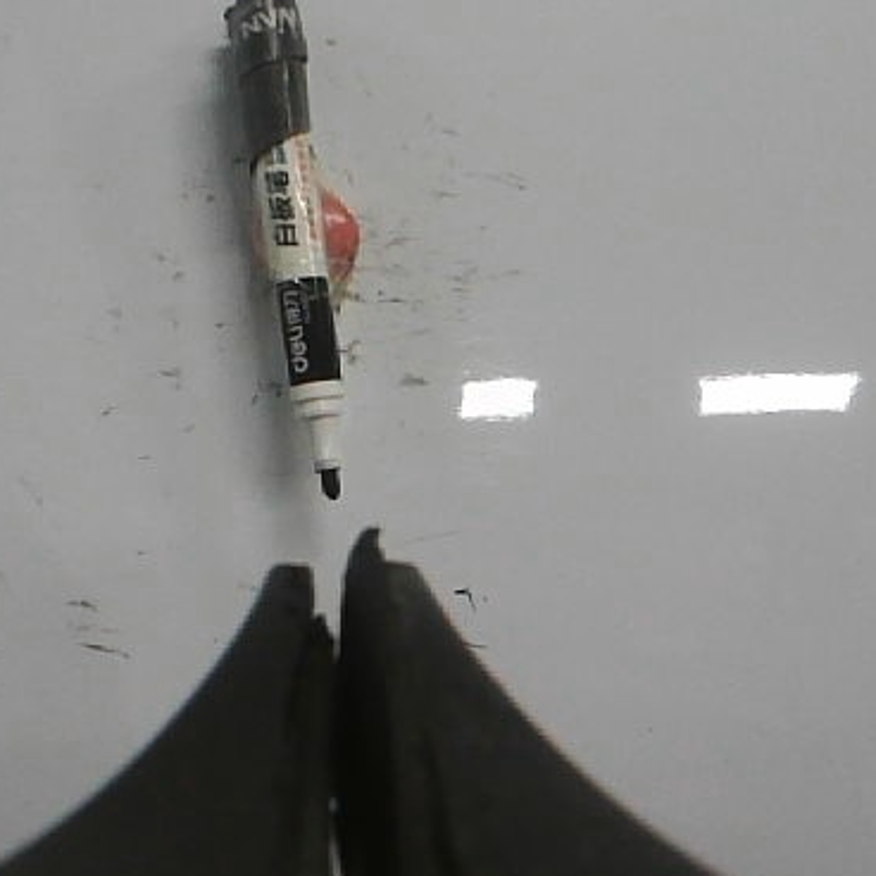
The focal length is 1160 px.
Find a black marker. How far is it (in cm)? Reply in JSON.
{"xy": [265, 32], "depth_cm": 31.4}
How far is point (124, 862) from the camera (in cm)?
6.7
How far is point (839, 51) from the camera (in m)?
0.345
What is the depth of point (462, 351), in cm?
33.7
